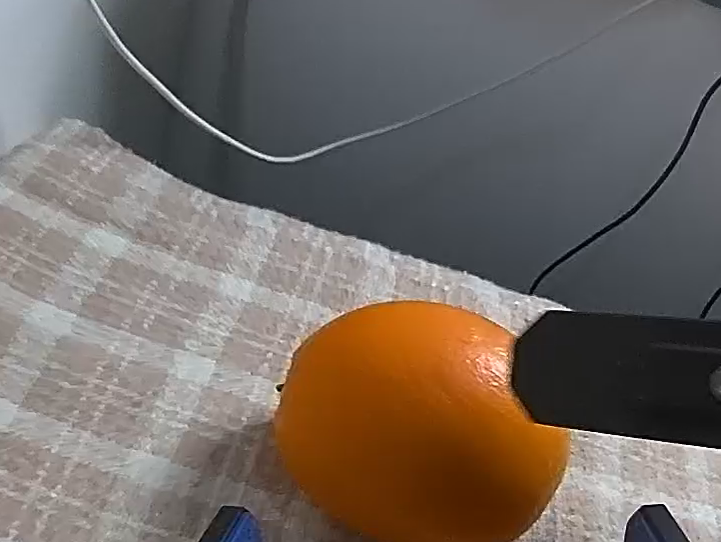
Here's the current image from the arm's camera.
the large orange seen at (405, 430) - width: 7.1 centimetres
